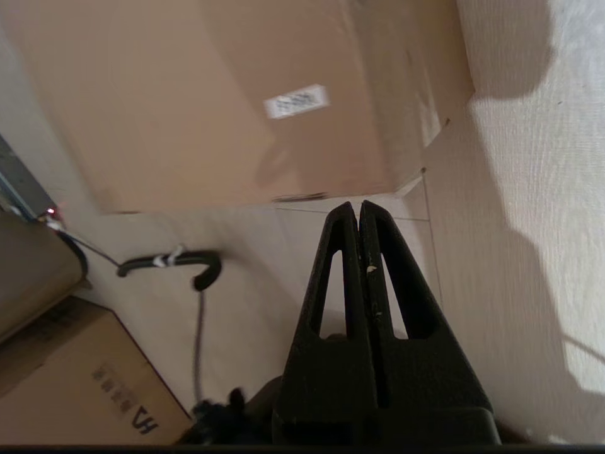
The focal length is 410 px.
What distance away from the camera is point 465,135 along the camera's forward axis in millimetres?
323

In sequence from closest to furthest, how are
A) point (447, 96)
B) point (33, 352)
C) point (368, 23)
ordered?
1. point (368, 23)
2. point (447, 96)
3. point (33, 352)

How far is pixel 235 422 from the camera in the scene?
48.1 cm

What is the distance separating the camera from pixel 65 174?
2.706 feet

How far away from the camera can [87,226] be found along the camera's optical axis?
0.907 metres

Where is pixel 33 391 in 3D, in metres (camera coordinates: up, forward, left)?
(-0.377, 0.955, 0.614)

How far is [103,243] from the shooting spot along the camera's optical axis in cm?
90.8

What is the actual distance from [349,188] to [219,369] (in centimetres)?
82.8

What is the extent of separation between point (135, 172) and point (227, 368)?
67.7 centimetres

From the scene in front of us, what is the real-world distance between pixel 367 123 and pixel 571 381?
383mm

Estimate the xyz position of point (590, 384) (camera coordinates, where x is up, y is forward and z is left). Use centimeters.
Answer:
(-15.8, 38.9, -28.9)

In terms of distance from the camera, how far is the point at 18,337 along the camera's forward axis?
3.541 feet

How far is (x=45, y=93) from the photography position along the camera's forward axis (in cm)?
35.3

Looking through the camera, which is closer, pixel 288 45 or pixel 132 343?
pixel 288 45

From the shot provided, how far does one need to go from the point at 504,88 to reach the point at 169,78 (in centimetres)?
23.1

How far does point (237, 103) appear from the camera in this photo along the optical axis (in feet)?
0.748

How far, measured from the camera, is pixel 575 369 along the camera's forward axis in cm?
38.8

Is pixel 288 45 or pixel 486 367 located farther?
pixel 486 367

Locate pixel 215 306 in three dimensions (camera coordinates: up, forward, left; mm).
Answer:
(-149, 771, 162)

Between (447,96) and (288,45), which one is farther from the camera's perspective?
(447,96)

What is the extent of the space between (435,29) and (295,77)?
0.110 metres

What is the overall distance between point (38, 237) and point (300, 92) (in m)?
1.082

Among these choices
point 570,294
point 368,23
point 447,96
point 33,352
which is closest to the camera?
point 368,23
